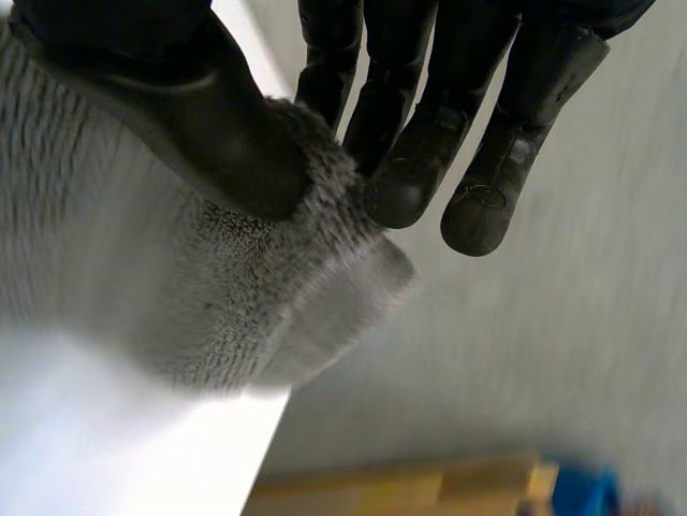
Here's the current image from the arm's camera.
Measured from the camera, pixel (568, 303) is 26.3 inches away.
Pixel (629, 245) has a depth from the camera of 23.9 inches.
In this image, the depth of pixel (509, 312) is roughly 27.6 inches.
